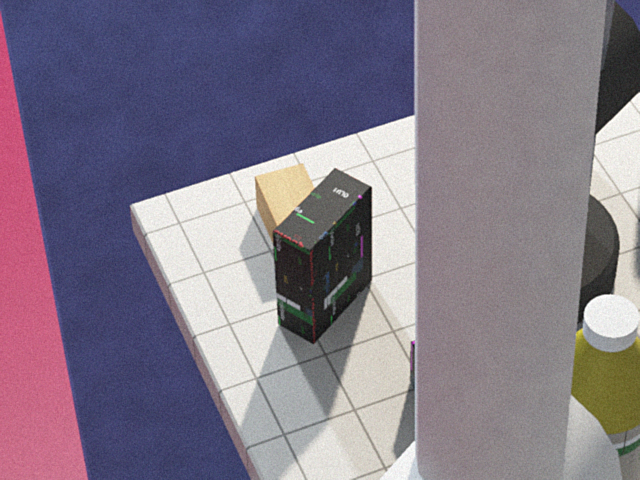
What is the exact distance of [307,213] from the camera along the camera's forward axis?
4.255ft

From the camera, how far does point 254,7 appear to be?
5.796 feet

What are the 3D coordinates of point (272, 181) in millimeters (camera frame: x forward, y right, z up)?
(1399, -32, 39)

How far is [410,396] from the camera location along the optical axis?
1320mm

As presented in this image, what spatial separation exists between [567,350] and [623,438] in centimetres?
19.2

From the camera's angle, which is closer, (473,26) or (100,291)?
(473,26)

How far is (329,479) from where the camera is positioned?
128.0 cm

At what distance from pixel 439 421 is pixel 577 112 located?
0.22 meters

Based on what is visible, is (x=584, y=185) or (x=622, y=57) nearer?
(x=584, y=185)

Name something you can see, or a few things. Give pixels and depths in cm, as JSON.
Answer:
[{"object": "box", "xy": [323, 255], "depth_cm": 129.6}]

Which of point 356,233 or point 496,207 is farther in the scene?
point 356,233

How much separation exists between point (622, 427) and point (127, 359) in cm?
94.2

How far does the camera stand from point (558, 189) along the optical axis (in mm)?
901

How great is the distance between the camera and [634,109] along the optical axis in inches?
58.29

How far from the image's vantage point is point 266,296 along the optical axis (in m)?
1.38

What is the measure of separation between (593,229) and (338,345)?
0.18m

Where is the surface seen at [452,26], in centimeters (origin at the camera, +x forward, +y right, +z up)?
(83.3, 5.3, 8.5)

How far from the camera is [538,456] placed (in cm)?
105.0
